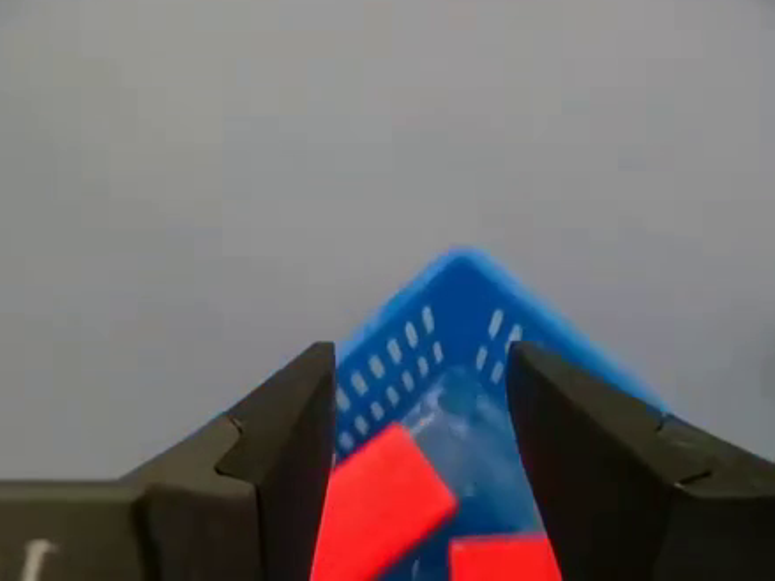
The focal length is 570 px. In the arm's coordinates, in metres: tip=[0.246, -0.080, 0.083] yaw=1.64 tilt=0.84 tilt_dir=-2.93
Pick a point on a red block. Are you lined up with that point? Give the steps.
Red block: at (389, 498)
Spot straight below the gripper: (439, 442)
Offset right in the picture ≈ -0.012 m
Offset up in the picture ≈ -0.020 m
Picture right, in the arm's axes = (cos(yaw), sin(yaw)) = (cos(1.64), sin(1.64)) = (-0.069, 0.998)
Picture up, in the arm's axes = (-sin(yaw), cos(yaw)) = (-0.998, -0.069)
Move = offset right · picture right + offset up · picture up = -0.012 · (-0.069, 0.998) + (-0.020) · (-0.998, -0.069) = (0.021, -0.011) m
Target = tip + move = (0.246, -0.080) + (0.021, -0.011) = (0.267, -0.091) m
Distance to move = √(0.021² + (-0.011)²) = 0.024 m
Lined up (within 0.02 m)? 0.024 ≥ 0.02, so no
